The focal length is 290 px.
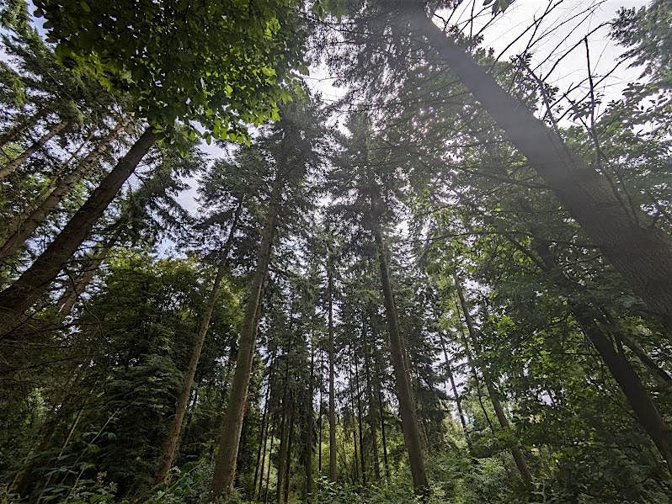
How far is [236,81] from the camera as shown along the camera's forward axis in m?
2.56

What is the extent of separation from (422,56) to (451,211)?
2.43m

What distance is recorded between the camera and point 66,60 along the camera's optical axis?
211 centimetres

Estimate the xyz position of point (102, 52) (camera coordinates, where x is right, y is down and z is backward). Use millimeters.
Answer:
(-1623, -1386, -1983)

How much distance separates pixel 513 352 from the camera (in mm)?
4145

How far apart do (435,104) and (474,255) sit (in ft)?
9.53

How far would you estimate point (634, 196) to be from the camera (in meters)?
2.84

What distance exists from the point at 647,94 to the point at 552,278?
96.4 inches

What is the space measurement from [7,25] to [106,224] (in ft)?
25.6

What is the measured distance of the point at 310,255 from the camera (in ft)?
37.8

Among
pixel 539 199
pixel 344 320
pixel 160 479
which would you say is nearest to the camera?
pixel 539 199

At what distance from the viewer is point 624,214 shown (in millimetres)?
2133

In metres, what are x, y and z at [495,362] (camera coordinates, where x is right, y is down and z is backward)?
(2.32, 1.60, -4.15)

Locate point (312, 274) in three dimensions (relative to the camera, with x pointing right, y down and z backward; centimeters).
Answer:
(-126, 124, -1556)

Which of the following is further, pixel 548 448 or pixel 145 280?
pixel 145 280

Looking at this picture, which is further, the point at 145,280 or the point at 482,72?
the point at 145,280

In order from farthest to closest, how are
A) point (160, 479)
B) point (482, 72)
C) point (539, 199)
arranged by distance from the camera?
point (160, 479) → point (539, 199) → point (482, 72)

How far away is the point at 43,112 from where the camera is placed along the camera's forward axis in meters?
8.46

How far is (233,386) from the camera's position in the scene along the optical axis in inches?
265

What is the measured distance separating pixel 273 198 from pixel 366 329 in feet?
32.9

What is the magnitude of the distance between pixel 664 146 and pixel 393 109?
3160 millimetres

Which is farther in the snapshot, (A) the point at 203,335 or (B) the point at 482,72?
(A) the point at 203,335

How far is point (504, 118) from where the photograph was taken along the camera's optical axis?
2.77 meters
